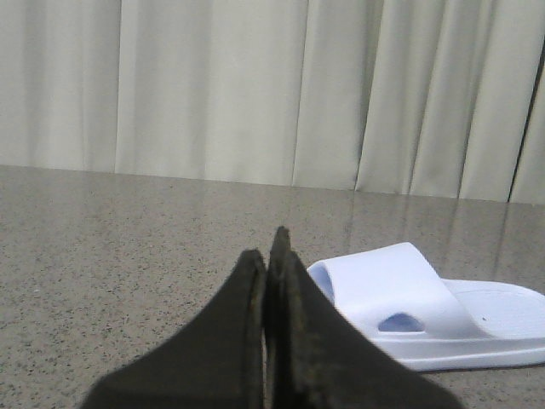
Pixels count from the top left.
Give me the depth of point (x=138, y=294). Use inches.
About 13.7 in.
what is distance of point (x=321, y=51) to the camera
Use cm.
Maybe 69.9 cm.
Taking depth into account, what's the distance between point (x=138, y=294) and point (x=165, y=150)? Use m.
0.423 m
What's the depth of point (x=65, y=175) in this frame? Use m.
Maybe 0.702 m.
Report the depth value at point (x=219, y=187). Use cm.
71.0 cm or so.
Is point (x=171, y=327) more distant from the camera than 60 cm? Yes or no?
no
